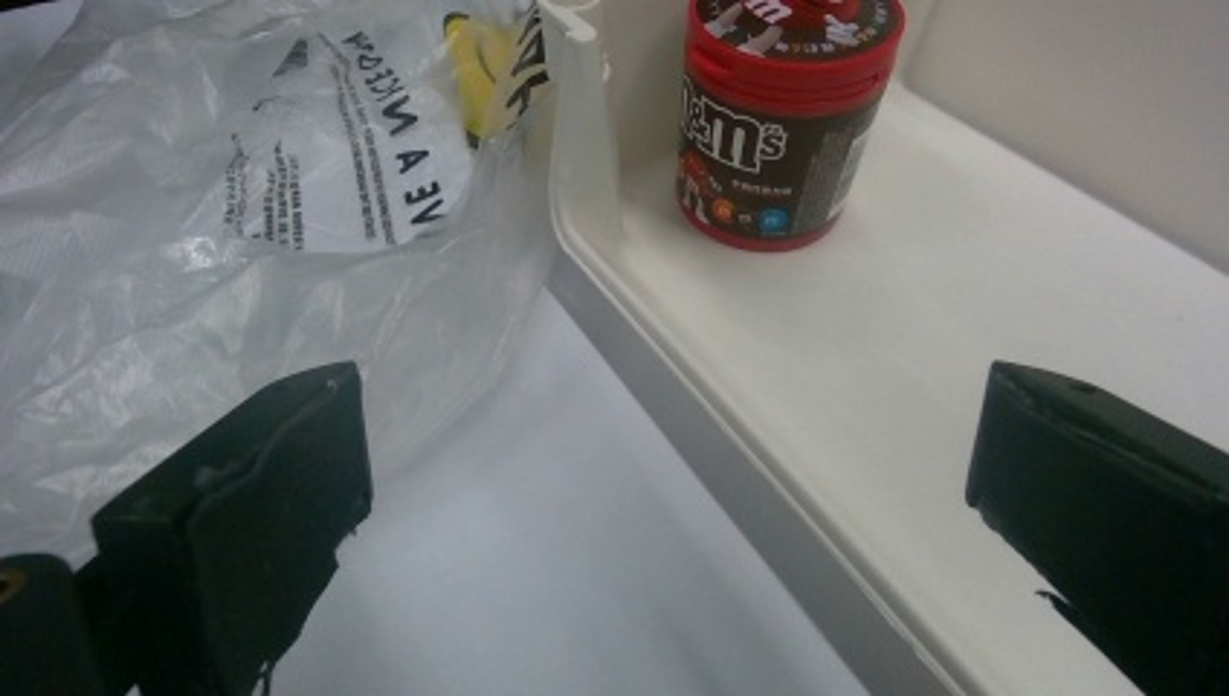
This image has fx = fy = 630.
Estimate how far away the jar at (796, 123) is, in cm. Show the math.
True size ~ 5.7 cm
Edge pixels: (683, 117), (868, 128)
Size in pixels = sqrt((868 - 683)**2 + (128 - 117)**2) = 185 px
Distance from the camera = focal length * true size / size in pixels = 630 * 5.7 / 185 = 19.4 cm
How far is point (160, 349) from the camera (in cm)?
16.9
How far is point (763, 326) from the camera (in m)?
0.210
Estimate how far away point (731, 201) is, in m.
0.214
